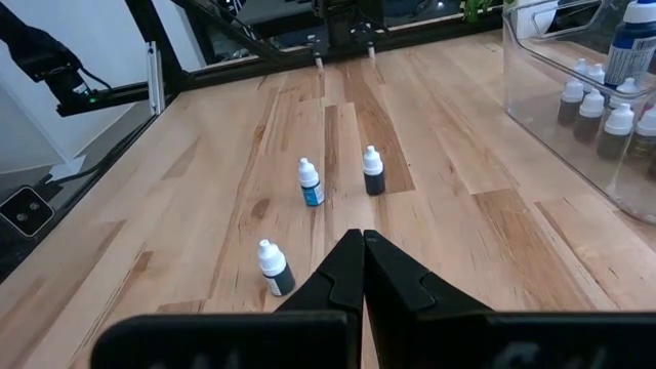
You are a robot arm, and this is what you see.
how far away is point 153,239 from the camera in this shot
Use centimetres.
33.2 cm
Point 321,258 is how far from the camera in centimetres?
27.0 cm
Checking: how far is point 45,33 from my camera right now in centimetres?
62.7 cm
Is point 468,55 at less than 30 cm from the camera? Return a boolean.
false
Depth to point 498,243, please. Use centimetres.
24.9 cm
